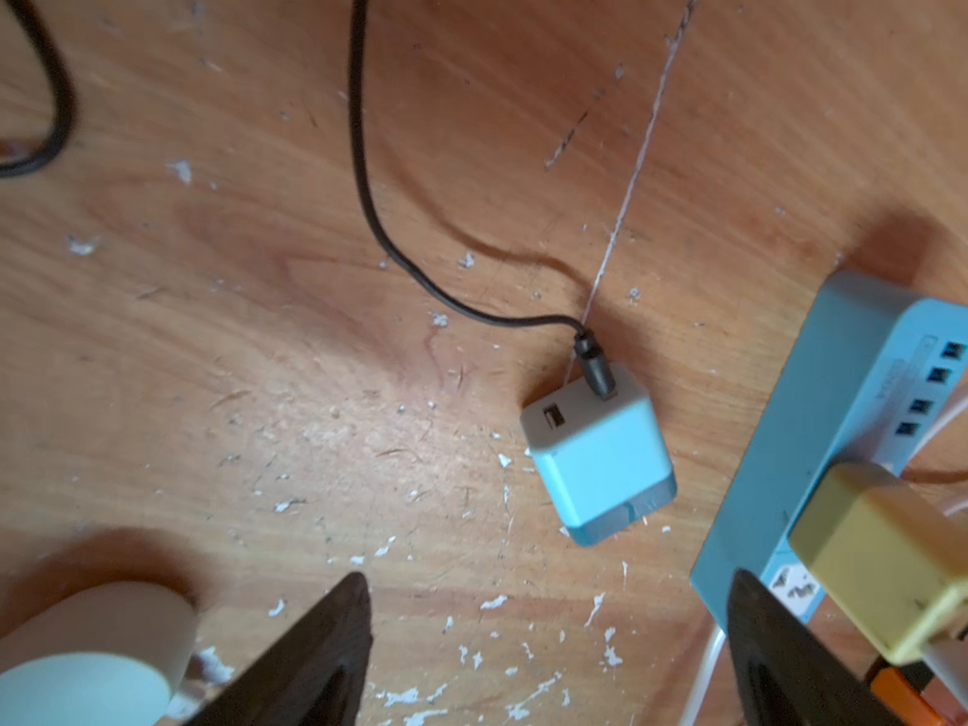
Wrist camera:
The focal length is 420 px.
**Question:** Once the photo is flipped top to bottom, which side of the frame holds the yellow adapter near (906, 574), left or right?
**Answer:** right

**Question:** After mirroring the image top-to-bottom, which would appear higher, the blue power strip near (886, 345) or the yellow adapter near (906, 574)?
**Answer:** the yellow adapter

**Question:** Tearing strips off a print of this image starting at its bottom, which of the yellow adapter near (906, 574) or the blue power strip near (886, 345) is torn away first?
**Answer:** the yellow adapter

